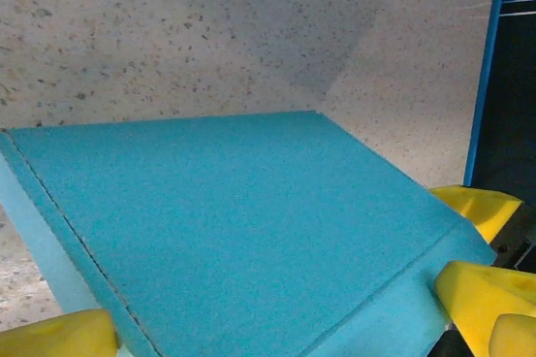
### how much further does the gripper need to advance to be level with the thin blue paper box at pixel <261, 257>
Looks like 4.0 cm.

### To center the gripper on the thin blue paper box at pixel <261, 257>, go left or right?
For the thin blue paper box at pixel <261, 257>, it's left.

